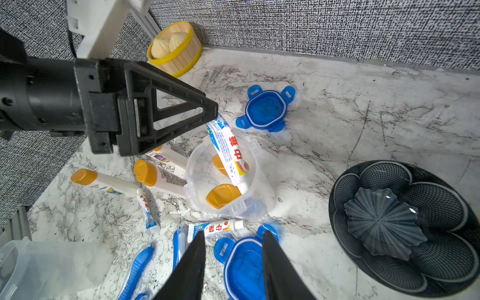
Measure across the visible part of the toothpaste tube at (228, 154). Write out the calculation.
Physical size ≈ 2.2 cm
Endpoints: (220, 158), (239, 149)
Apparent size = √((239 − 220)² + (158 − 149)²) = 21 px
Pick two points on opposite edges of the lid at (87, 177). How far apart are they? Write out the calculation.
Physical size ≈ 3.9 cm
Endpoints: (73, 174), (95, 179)
Apparent size = √((95 − 73)² + (179 − 174)²) = 23 px
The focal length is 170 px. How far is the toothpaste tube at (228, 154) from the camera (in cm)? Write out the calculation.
Distance from the camera = focal length × physical size / apparent size = 170 × 2.2 / 21 = 17.8 cm
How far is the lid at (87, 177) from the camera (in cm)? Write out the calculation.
Distance from the camera = focal length × physical size / apparent size = 170 × 3.9 / 23 = 28.8 cm
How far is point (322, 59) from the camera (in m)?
0.352
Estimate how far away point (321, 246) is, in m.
0.227
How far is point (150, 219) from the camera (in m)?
0.325
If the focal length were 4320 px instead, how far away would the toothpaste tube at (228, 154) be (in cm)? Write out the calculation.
Distance from the camera = focal length × physical size / apparent size = 4320 × 2.2 / 21 = 452.6 cm
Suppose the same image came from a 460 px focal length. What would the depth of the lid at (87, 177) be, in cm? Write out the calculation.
Distance from the camera = focal length × physical size / apparent size = 460 × 3.9 / 23 = 78.0 cm
